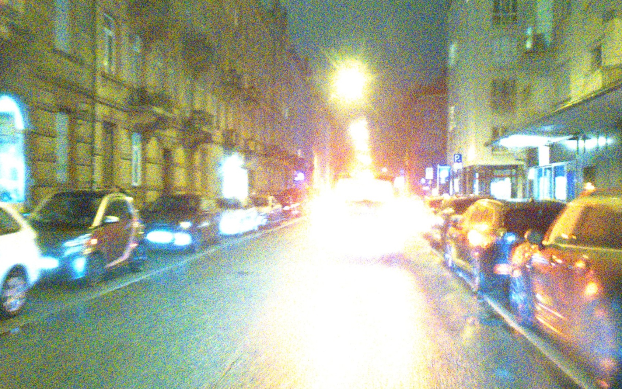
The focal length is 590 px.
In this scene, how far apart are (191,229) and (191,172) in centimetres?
1597

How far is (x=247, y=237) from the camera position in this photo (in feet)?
67.0

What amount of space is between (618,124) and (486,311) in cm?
1178

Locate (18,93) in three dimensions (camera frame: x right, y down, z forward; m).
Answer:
(-7.54, -2.49, 15.67)

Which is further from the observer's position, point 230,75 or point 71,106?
point 230,75

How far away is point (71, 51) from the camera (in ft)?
62.0

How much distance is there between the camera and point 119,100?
21.9 meters

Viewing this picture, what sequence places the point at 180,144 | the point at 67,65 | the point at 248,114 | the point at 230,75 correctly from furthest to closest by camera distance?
the point at 248,114, the point at 230,75, the point at 180,144, the point at 67,65

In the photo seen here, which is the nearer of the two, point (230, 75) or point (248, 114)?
point (230, 75)

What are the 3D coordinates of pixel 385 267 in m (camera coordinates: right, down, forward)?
(1.55, 1.46, 12.34)

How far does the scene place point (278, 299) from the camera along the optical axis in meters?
8.27

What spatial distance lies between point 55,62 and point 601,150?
55.3 feet

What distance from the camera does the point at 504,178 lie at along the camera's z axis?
48.3 metres

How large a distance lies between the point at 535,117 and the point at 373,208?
8.41 meters

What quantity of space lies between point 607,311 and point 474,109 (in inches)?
1502

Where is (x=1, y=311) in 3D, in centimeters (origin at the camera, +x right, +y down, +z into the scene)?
(-378, 136, 741)

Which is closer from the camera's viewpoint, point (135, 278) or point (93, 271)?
point (93, 271)

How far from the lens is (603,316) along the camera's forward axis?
4.61 metres

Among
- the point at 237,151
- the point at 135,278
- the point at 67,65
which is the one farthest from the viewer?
the point at 237,151

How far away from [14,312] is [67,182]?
11562mm

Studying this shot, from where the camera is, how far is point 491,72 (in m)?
40.5

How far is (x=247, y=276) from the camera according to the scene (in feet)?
35.6

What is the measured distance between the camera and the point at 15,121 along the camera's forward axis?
1440cm
